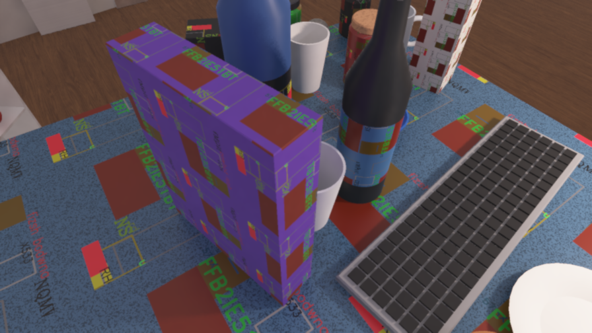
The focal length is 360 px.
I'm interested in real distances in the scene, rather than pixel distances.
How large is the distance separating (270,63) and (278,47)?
0.021m

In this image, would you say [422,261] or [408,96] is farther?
[422,261]

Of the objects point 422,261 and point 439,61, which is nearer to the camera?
point 422,261

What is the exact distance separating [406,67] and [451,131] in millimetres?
292

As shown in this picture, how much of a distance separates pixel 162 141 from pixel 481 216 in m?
0.417

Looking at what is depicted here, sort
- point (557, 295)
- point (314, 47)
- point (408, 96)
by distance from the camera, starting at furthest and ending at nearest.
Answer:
point (314, 47), point (557, 295), point (408, 96)

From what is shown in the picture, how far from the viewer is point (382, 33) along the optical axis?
0.355 meters

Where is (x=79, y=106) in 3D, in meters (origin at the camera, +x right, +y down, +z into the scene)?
(-1.091, -0.301, 1.833)

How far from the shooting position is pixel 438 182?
1.758 feet

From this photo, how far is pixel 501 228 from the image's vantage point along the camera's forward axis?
0.484 meters

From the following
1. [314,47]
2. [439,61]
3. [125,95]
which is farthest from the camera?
[125,95]

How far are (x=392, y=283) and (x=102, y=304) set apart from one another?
13.55 inches

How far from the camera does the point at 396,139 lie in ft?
1.470

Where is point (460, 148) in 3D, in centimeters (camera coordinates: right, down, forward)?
(27.1, -2.9, 60.0)

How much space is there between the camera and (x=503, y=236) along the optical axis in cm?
47.4

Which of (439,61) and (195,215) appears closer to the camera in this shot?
(195,215)

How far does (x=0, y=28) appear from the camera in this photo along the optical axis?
85.68 inches

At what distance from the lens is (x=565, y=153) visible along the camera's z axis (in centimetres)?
57.0

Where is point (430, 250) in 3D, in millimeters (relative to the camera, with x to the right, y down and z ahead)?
(170, 106, 459)

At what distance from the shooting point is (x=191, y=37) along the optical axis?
20.71 inches

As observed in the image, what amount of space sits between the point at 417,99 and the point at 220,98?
509 millimetres

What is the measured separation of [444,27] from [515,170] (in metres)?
0.259

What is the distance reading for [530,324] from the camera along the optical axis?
40.7 cm
